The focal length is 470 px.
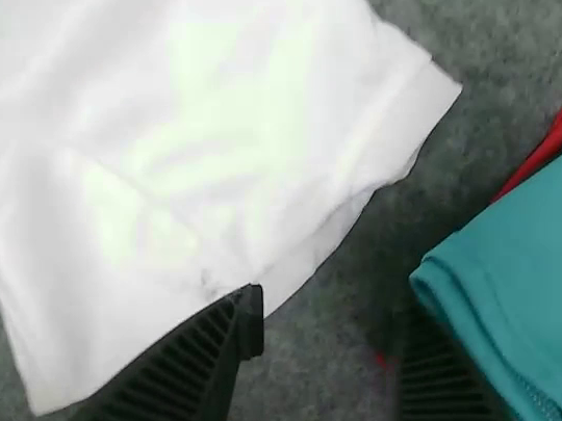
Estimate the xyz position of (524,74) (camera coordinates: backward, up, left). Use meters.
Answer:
(-0.245, 0.071, -0.127)

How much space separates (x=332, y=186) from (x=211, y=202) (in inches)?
2.28

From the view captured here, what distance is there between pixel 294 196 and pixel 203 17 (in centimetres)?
9.0

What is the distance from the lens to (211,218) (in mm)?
217

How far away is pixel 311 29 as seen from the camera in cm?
22.3

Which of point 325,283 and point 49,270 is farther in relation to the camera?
point 325,283

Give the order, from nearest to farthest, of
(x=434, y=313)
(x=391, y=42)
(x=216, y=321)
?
(x=216, y=321) < (x=434, y=313) < (x=391, y=42)

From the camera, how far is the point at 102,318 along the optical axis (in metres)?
0.21

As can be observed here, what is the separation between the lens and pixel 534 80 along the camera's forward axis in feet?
0.81

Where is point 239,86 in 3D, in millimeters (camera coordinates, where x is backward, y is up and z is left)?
(-218, 57, 19)

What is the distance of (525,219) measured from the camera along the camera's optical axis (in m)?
0.19

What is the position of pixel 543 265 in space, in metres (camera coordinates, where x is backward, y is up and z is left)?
(-0.189, -0.023, -0.108)

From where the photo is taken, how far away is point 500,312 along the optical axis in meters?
0.18

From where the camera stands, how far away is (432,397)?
8.7 cm

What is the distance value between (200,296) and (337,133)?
3.99 inches

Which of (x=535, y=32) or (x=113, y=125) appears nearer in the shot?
(x=113, y=125)

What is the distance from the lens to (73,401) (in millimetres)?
208

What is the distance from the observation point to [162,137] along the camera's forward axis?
21.2 cm

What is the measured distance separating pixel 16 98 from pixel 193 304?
11.5 centimetres

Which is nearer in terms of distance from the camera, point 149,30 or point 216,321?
point 216,321

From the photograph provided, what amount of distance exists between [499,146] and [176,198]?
16.6cm

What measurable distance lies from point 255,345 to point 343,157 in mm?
126

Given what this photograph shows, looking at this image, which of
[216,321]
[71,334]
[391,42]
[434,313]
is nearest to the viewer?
[216,321]
